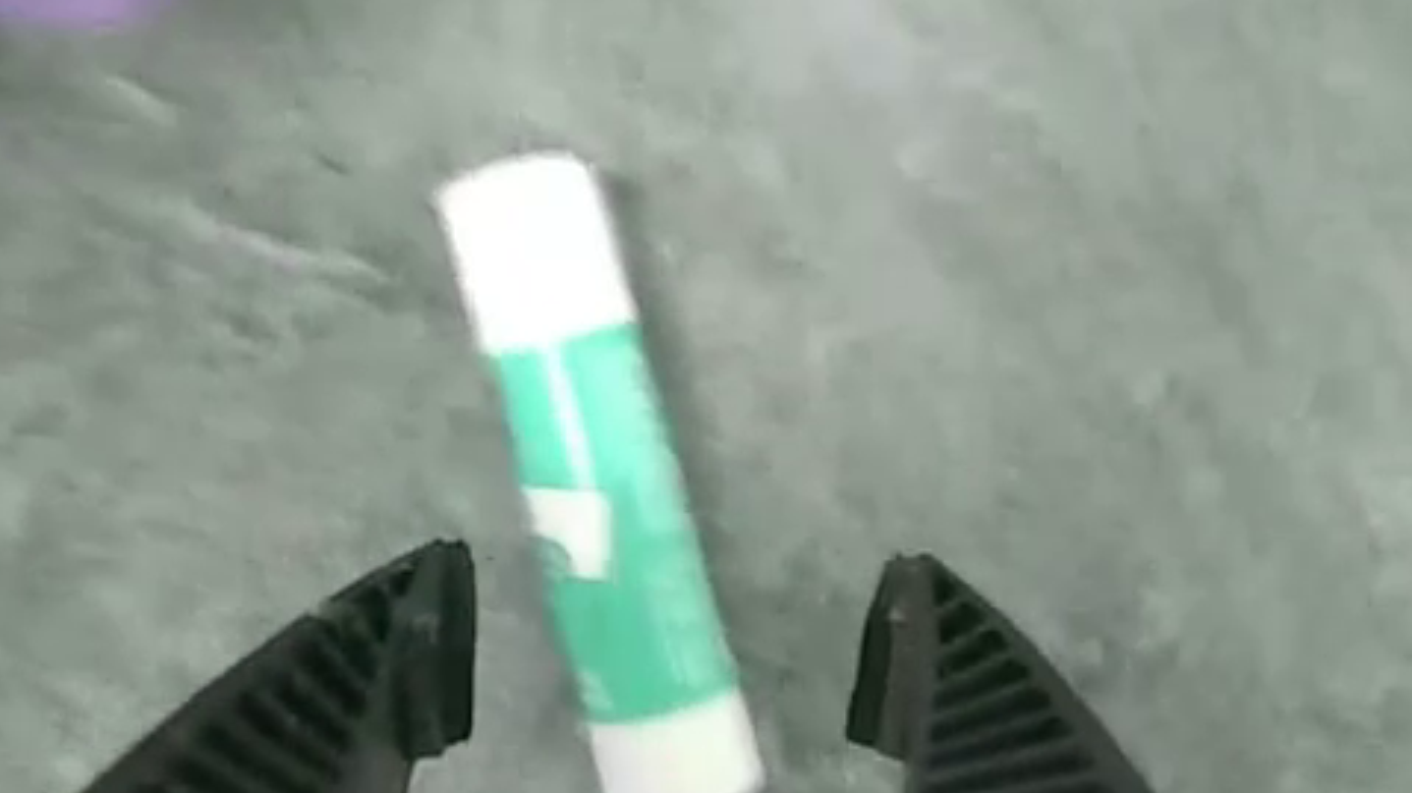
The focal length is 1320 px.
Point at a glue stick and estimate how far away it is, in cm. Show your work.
Pixel: (529, 222)
Endpoints: (530, 509), (677, 468)
Apparent span = √((677 − 530)² + (509 − 468)²) = 153 px
Physical span ≈ 2.0 cm
Distance from the camera = focal length × physical span ÷ apparent span = 1320 × 2.0 ÷ 153 = 17.3 cm
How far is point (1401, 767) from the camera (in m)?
0.192
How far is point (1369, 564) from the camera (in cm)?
19.5
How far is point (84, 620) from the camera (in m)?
0.170
